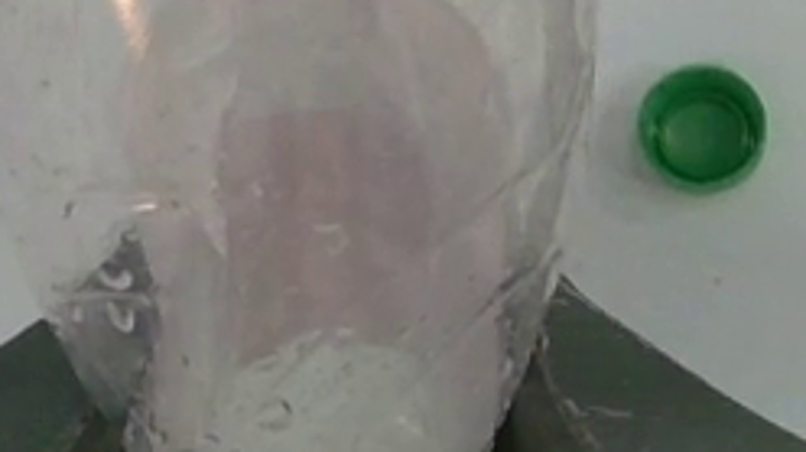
<question>Drag the green cap seen at [700, 121] horizontally toward the nearest side edge of the frame. Which of its sides is at the front, left or right?</question>
<answer>right</answer>
<question>To push the green cap seen at [700, 121] off the farther of the photo's left and right edges, which side of it do I poke, right or left?</question>
<answer>right</answer>
